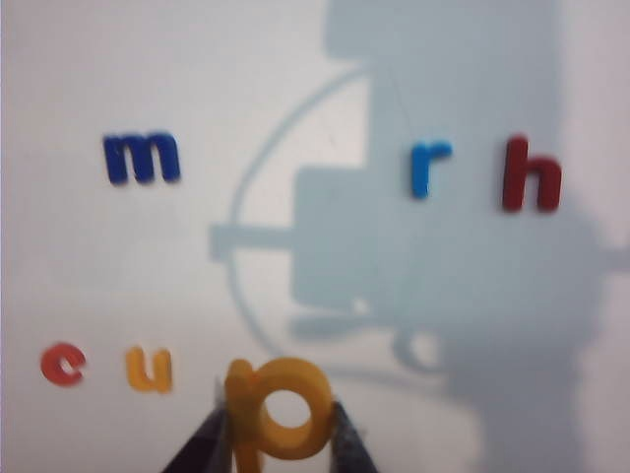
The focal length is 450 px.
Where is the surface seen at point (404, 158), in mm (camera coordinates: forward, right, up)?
(192, 36, 33)

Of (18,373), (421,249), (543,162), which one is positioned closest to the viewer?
(543,162)

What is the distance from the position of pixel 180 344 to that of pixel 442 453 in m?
0.142

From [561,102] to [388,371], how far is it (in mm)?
138

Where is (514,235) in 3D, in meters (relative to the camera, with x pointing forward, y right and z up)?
(0.192, 0.083, 0.000)

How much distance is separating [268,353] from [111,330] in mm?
84

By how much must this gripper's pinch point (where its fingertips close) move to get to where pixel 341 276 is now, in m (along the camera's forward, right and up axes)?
(0.113, 0.018, 0.018)

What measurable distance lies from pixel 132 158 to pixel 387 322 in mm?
140

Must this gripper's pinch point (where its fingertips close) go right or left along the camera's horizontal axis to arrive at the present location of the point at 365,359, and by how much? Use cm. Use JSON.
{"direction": "right", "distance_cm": 3.1}

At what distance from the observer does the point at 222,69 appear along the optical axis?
196 mm

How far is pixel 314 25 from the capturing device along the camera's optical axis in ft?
0.609

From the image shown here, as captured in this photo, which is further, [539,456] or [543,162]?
[539,456]

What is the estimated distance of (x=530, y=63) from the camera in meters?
0.176

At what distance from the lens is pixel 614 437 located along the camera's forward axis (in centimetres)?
20.5

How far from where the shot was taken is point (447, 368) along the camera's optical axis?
0.690ft

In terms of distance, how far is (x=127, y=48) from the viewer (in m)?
0.200

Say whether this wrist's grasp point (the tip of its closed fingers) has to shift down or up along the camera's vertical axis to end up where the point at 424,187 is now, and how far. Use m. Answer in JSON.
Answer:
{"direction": "up", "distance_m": 0.057}

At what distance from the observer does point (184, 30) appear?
0.194 metres

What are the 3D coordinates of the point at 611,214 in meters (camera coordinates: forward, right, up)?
(0.184, 0.119, 0.008)

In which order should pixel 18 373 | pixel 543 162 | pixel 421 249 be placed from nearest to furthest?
pixel 543 162 → pixel 421 249 → pixel 18 373

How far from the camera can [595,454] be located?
0.685 feet

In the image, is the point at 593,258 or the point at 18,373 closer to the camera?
the point at 593,258

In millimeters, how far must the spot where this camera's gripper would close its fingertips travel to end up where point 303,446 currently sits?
15

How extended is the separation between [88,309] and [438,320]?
6.98 inches

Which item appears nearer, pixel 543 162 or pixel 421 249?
pixel 543 162

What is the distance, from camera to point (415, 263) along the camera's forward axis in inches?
7.92

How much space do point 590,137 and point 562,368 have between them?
0.101 metres
